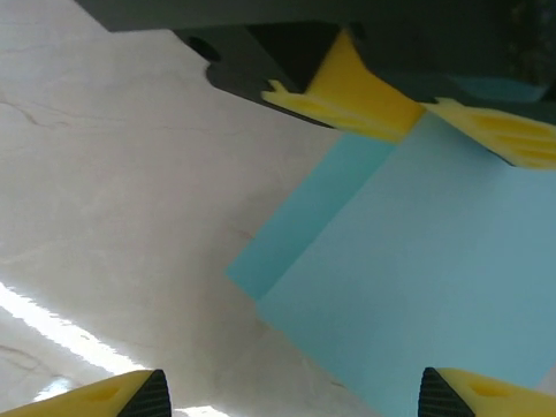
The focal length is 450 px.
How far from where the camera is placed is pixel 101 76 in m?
0.134

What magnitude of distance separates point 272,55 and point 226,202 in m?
0.071

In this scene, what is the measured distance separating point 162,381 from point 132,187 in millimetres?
64

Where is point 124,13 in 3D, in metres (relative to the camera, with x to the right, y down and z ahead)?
(-0.023, -0.029, 0.068)

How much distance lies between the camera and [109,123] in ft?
0.440

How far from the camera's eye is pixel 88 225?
13.3 centimetres

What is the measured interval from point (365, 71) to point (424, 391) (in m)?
0.062

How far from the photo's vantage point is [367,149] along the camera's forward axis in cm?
13.6

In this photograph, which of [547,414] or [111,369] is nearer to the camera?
[547,414]

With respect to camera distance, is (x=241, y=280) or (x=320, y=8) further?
(x=241, y=280)

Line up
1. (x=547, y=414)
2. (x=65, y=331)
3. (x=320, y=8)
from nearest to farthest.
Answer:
(x=320, y=8)
(x=547, y=414)
(x=65, y=331)

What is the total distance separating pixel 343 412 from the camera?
0.440ft

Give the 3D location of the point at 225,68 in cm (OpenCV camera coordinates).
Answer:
(-0.9, -2.5, 8.1)

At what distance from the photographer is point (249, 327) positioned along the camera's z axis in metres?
0.134

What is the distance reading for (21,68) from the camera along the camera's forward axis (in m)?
0.134

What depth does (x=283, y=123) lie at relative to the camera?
13.6 centimetres

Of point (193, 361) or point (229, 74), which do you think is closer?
point (229, 74)

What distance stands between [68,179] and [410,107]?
0.323 ft

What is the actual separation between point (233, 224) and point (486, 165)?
7.3 centimetres

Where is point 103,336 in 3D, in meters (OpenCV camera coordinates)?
(-0.051, 0.038, 0.132)

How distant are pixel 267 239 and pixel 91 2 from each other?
8.0 centimetres

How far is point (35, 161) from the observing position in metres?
0.133

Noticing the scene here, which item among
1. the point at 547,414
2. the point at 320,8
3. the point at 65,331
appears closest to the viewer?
the point at 320,8
